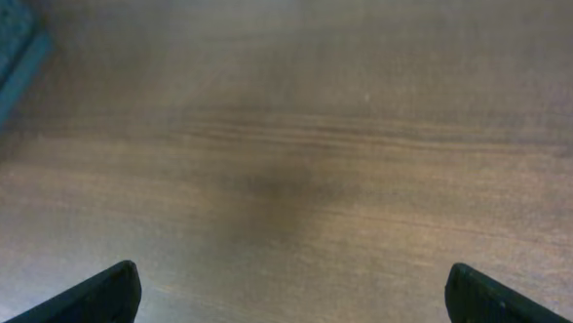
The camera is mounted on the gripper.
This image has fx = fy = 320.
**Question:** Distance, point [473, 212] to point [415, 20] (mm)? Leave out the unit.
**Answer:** 228

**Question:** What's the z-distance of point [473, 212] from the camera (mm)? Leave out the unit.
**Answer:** 260

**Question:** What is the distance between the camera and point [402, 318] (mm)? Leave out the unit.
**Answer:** 245

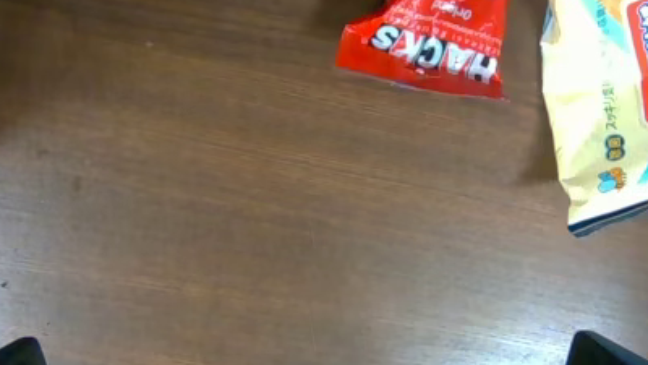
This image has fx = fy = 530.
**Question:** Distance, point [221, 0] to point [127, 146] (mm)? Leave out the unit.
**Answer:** 120

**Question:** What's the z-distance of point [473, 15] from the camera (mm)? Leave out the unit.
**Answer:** 340

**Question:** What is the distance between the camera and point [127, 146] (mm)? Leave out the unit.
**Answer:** 365

